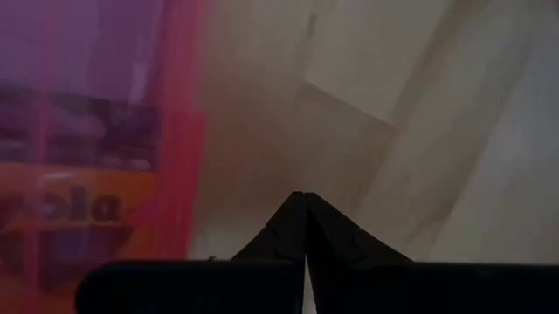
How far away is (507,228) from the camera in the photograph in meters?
0.142

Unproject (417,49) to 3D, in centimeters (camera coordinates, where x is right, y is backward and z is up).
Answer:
(5.5, -11.3, 4.4)

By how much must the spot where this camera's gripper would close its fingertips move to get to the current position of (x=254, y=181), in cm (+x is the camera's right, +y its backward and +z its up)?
(-2.1, -0.1, 1.0)

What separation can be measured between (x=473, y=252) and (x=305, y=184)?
97 millimetres

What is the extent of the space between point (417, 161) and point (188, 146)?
0.315 feet

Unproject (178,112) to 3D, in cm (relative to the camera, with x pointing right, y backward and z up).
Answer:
(-3.7, -10.1, 1.7)

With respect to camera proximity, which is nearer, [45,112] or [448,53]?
[45,112]

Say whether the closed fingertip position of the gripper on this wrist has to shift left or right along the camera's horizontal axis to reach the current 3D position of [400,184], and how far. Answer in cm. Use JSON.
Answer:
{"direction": "right", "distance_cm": 4.2}

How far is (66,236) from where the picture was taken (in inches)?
3.97

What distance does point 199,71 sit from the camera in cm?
9.9

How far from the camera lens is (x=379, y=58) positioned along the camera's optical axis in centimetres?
11.0

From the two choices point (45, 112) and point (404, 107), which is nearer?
point (45, 112)

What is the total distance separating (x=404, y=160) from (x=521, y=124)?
0.203 ft

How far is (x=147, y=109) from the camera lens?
0.324ft

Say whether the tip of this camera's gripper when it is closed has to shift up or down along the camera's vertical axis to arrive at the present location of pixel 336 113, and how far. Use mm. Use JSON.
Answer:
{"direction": "up", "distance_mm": 37}

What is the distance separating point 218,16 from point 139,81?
0.035 m

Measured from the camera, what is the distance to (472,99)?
123 mm

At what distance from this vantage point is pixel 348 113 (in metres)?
0.113

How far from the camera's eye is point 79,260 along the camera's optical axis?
10.4 centimetres

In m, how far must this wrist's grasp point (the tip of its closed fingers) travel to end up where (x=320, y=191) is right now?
0.011

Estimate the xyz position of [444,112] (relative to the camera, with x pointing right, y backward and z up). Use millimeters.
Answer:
(70, -121, 20)

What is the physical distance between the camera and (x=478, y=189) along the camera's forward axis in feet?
0.436

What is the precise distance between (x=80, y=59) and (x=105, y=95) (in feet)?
0.043

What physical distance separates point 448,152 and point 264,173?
0.083 metres

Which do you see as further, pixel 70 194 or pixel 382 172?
pixel 382 172
